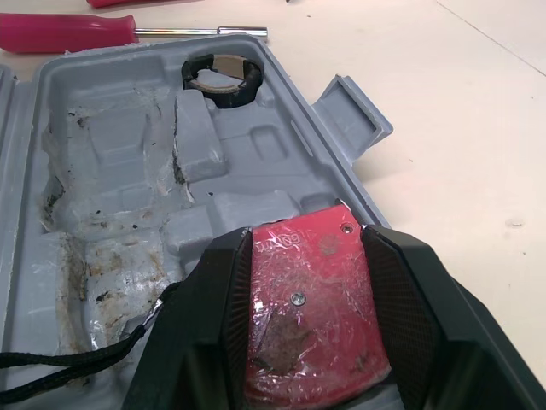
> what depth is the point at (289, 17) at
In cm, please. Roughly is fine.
Approximately 28 cm.
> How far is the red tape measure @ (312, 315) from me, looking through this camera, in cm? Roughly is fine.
It's roughly 9 cm from the lens.
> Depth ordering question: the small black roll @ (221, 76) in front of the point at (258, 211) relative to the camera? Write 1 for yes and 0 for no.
0
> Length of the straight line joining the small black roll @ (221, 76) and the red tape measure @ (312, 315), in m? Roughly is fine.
Looks like 0.15 m.
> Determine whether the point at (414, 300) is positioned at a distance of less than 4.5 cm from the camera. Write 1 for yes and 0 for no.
0
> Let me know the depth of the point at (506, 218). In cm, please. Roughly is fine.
The camera is 15 cm from the point at (506, 218).
